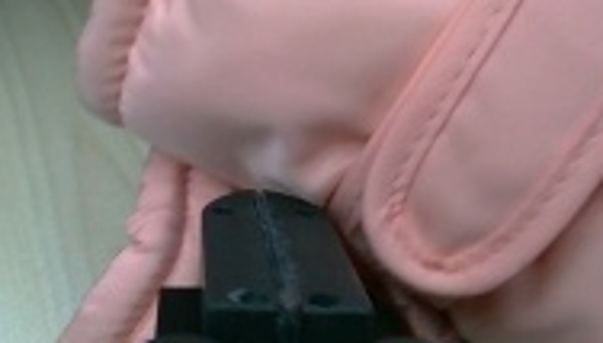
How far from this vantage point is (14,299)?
16.4 cm

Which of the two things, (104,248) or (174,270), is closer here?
(174,270)

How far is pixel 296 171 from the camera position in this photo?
10.6 centimetres

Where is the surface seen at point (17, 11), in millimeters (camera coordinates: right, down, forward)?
(-96, -55, 225)

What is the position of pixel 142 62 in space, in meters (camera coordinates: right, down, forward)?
(-0.025, -0.017, 0.105)

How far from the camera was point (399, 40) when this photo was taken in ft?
0.313

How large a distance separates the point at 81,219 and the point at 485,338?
11.4 centimetres

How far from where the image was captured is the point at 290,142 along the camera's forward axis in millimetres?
102

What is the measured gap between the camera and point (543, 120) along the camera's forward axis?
0.091 meters

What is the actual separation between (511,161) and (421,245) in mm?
15

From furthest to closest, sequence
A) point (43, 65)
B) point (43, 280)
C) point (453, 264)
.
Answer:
point (43, 65)
point (43, 280)
point (453, 264)

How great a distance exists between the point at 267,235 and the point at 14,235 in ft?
0.349

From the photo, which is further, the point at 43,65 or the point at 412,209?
the point at 43,65

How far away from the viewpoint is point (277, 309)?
0.079 metres

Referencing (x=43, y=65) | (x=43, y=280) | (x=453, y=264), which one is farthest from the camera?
(x=43, y=65)

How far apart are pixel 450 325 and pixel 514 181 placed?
2.5cm

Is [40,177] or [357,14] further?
[40,177]

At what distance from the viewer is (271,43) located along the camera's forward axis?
3.79 inches

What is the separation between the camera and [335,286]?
0.084m

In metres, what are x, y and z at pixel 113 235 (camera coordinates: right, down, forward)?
(-0.048, 0.016, 0.174)

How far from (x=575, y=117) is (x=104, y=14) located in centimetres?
6.8

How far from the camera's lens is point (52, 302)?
163mm
